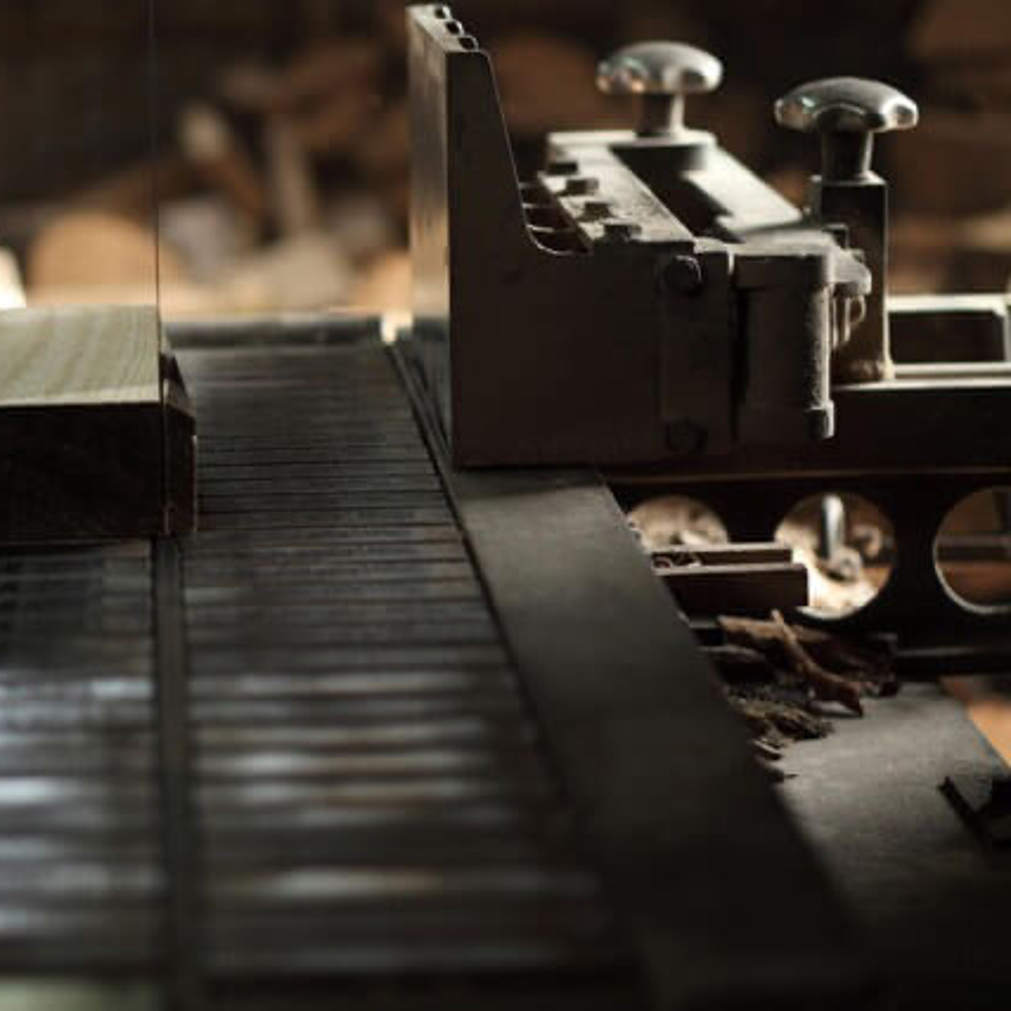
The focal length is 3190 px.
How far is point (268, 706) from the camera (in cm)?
131.9
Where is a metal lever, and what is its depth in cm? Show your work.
Location: (853, 197)
Edges: (841, 79), (872, 382)
Apparent size = √((872 − 841)² + (382 − 79)²) = 305 px
True size ≈ 15.5 cm
Distance = focal length × true size / apparent size = 3190 × 15.5 / 305 = 162.1 cm
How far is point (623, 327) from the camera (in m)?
1.521
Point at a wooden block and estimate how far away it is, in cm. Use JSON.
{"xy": [65, 424], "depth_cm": 146.8}
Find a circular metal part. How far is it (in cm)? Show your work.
Location: (846, 119)
Edges: (775, 119), (917, 121)
Apparent size = √((917 − 775)² + (121 − 119)²) = 142 px
True size ≈ 7.2 cm
Distance = focal length × true size / apparent size = 3190 × 7.2 / 142 = 161.7 cm
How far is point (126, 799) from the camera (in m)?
1.253
